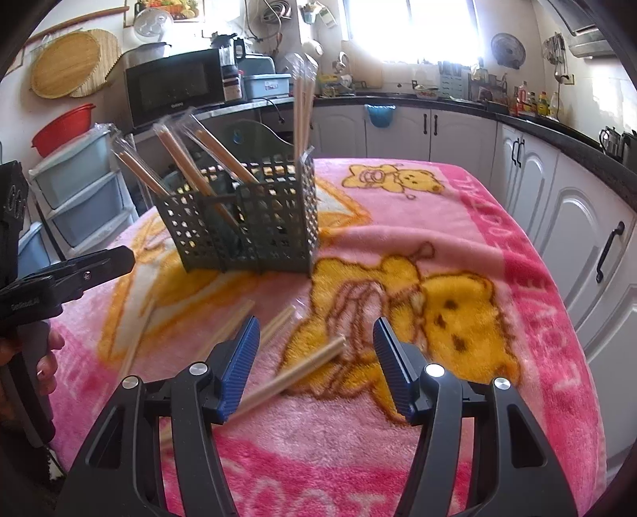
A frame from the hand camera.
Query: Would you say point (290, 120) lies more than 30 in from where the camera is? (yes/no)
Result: yes
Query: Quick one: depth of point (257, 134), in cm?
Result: about 24.3 cm
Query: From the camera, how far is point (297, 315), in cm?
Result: about 22.0 cm
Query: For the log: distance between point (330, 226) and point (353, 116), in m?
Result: about 1.326 m
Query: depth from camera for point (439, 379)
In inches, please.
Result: about 2.7 in
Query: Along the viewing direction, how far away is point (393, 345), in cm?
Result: about 9.4 cm
